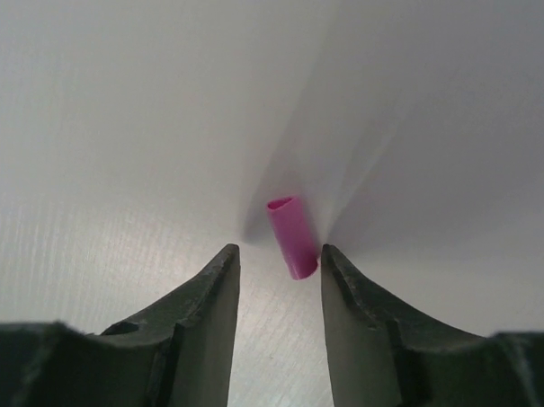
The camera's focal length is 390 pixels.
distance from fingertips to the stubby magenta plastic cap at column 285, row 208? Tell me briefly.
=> 1.7 centimeters in a straight line.
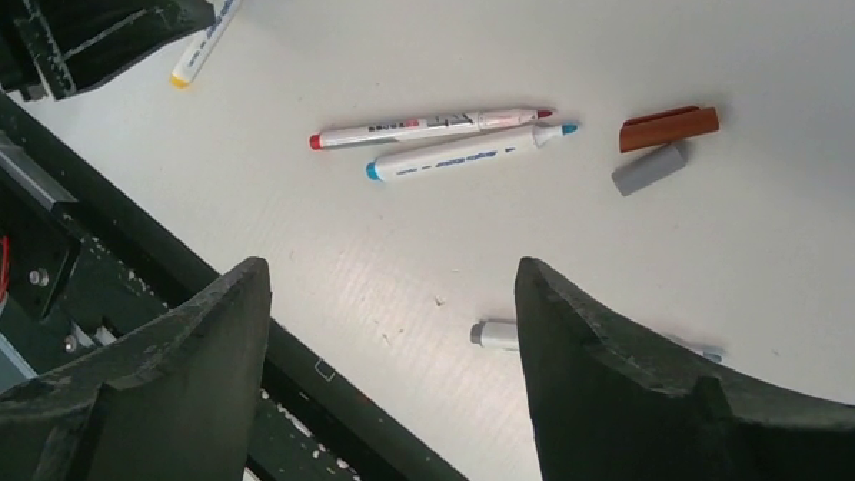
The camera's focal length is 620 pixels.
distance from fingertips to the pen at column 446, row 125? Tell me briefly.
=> 18.0 centimeters in a straight line.
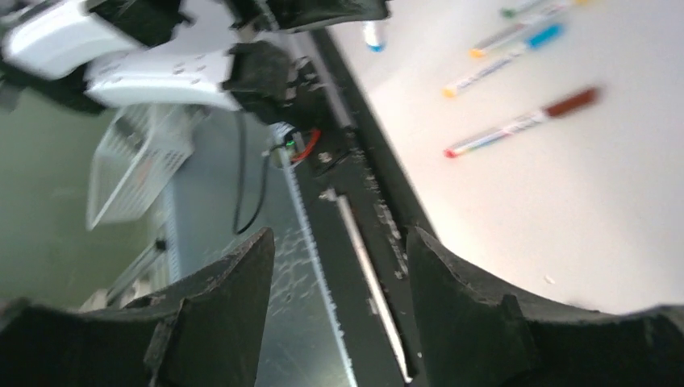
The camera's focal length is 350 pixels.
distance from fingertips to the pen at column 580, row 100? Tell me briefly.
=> 28.0 centimeters in a straight line.
